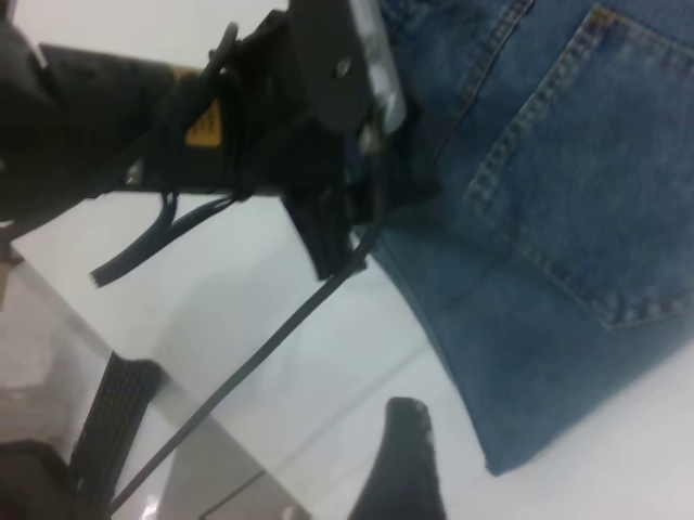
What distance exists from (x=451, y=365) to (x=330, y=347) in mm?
101

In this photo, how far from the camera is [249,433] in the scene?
51.7cm

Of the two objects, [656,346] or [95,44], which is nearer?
[656,346]

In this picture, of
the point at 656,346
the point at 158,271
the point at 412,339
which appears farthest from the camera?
the point at 158,271

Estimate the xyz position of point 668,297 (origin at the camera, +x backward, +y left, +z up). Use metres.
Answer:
(-0.316, -0.155, -0.015)

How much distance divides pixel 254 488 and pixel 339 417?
11.2cm

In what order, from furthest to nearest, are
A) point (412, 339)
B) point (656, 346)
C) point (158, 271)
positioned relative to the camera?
point (158, 271) > point (412, 339) > point (656, 346)

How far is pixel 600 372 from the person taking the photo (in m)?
0.34

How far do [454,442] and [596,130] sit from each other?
19.3 cm

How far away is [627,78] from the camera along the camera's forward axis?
1.081 feet

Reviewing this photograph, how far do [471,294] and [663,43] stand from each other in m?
0.16

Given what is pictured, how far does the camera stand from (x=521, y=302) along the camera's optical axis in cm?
36.7

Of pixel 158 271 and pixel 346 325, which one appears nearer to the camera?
pixel 346 325

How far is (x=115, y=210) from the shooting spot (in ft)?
2.16

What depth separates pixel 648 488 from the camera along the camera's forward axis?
32.2 cm

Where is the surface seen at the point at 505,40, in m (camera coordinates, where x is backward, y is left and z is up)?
(-0.377, -0.093, 0.128)

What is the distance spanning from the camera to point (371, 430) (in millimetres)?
436

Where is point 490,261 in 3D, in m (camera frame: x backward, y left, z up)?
(-0.380, -0.086, 0.002)

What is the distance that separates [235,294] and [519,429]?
258 millimetres

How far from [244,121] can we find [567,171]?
0.565 feet

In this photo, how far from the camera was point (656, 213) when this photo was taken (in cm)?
32.0

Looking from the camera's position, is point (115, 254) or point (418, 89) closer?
point (418, 89)

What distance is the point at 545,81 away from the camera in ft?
1.18
